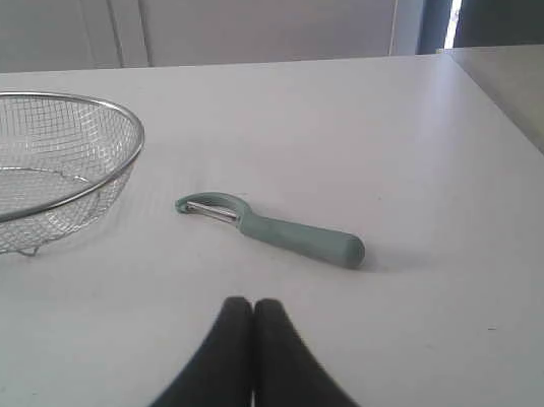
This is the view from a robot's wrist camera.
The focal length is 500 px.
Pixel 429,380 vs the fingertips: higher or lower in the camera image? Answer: lower
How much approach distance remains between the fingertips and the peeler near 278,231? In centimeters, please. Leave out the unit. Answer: 24.4
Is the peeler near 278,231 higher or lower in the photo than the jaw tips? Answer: higher
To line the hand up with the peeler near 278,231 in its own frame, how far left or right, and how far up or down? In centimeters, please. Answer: 2.4 right and 8.0 down
